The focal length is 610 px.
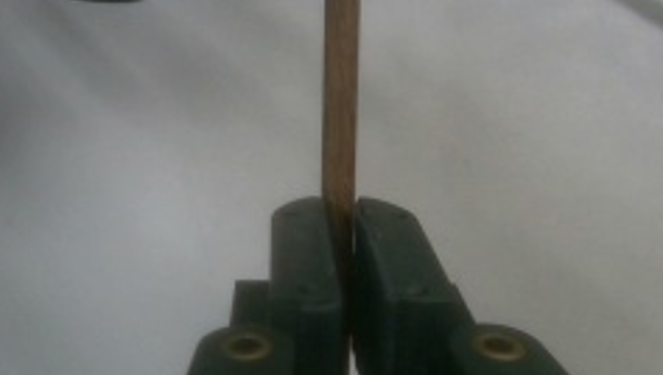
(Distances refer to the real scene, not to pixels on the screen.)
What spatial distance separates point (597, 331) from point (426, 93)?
0.080m

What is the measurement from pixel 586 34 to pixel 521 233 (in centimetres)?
6.7

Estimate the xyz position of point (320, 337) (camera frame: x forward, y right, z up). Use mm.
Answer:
(74, -1, -18)

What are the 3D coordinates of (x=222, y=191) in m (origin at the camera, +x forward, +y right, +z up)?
(0.178, -0.032, -0.001)

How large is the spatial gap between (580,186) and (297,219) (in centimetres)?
10.8

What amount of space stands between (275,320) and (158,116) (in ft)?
0.425

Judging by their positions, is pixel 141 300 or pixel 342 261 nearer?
pixel 342 261

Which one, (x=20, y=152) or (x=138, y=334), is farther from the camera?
(x=20, y=152)

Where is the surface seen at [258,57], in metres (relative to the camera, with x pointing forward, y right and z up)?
(0.194, -0.024, 0.041)

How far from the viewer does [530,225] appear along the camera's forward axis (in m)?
0.169

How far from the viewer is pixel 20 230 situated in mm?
176

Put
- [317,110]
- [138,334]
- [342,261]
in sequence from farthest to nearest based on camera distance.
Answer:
[317,110] → [138,334] → [342,261]

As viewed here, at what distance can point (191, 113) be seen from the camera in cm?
18.8

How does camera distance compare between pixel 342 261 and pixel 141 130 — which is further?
pixel 141 130

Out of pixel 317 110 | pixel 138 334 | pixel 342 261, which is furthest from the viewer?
pixel 317 110

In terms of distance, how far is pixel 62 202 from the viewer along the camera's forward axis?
0.179 m

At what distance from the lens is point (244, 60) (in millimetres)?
194

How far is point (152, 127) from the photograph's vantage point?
18.7 cm

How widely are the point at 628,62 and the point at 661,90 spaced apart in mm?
12

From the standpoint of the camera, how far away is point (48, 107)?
0.630ft

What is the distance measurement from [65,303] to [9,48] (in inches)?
3.73

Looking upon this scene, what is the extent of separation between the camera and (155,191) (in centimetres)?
17.9

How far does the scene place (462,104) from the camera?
0.184 meters
